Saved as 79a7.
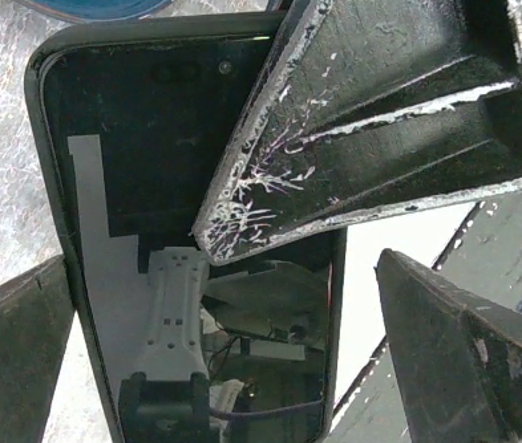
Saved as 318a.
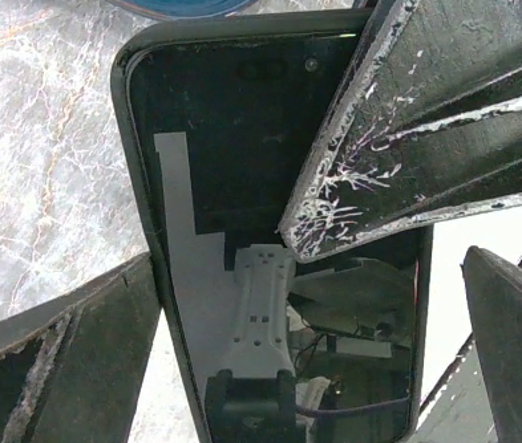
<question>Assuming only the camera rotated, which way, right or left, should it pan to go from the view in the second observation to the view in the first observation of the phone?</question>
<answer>right</answer>
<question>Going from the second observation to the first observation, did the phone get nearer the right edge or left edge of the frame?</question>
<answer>left edge</answer>
